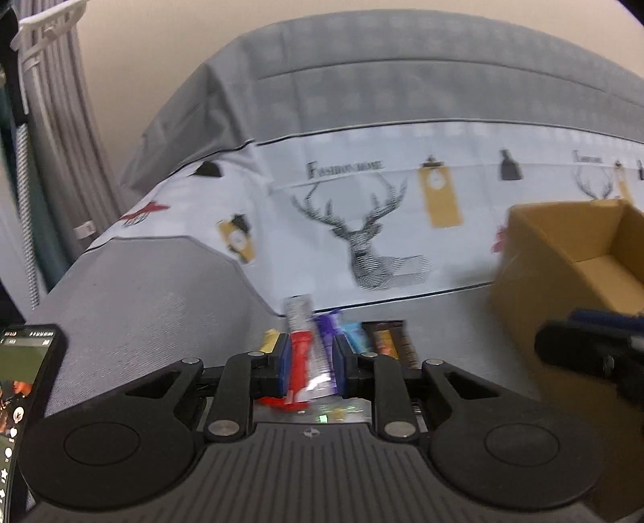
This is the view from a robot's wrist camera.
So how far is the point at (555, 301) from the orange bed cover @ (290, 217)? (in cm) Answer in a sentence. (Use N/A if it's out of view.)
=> N/A
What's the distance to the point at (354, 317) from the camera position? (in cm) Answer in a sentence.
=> The point at (354, 317) sits about 37.1 centimetres away.
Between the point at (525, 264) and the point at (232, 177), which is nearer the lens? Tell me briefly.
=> The point at (525, 264), I think.
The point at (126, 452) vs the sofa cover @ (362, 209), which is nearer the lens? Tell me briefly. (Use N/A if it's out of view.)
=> the point at (126, 452)
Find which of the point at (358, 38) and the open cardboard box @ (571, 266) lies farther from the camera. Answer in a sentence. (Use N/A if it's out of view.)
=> It would be the point at (358, 38).
